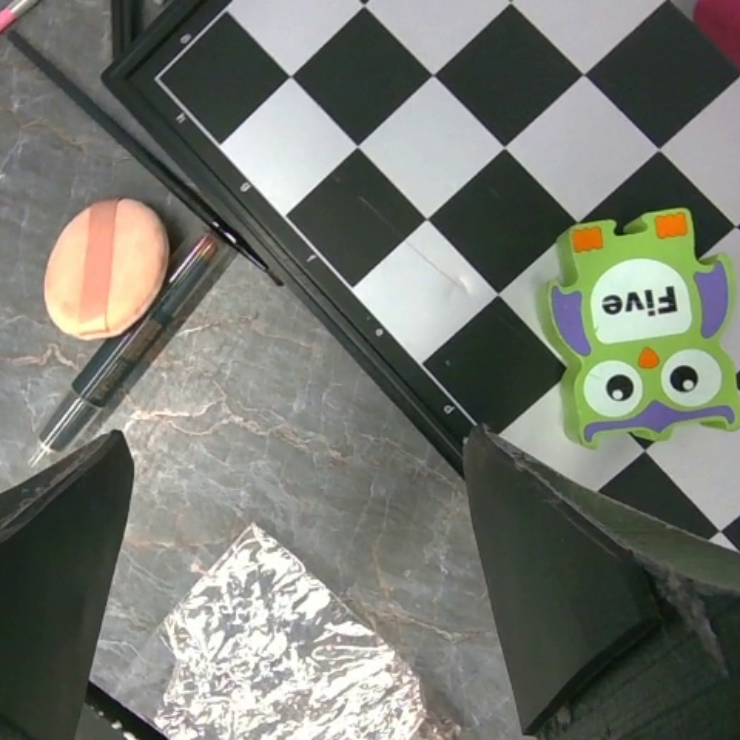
Question: What forward advance puts the fingertips level with the owl block located at (635,307)? Tell me briefly.
Answer: Roughly 0.06 metres.

Question: On which side, left or right, of the fingers is the owl block located at (635,307)? Tell me briefly.
Answer: It's right for the owl block located at (635,307).

